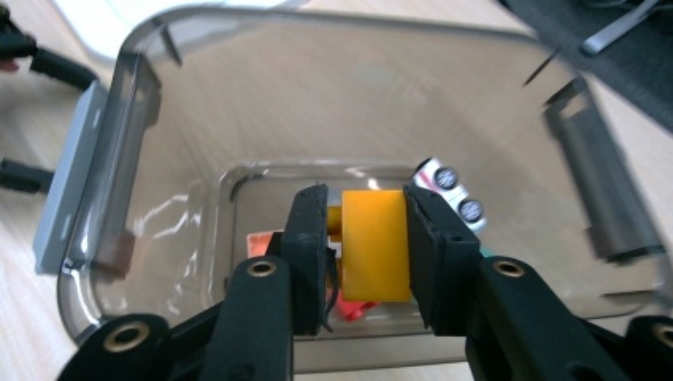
If I drew a straight line from the small white toy car at (449, 186) to the tinted tub at (119, 159), how long would it be? In mm, please. 196 mm
Which one is farther, camera-wise: the small white toy car at (449, 186) or the tinted tub at (119, 159)? the small white toy car
600 mm: is the point at (473, 18) farther than that from the camera? Yes or no? no
Depth of the point at (537, 324) from the viewer? In mm, please. 54 mm
Looking at this photo, what's the depth of the point at (416, 351)? In mm, please. 117 mm
the camera and the point at (297, 250) more than 44 mm apart? Yes or no? yes
Along the viewing direction, how far away is the point at (253, 65)? In mm, please. 204 mm
Which is closer: the point at (554, 151), the point at (176, 229)? the point at (554, 151)
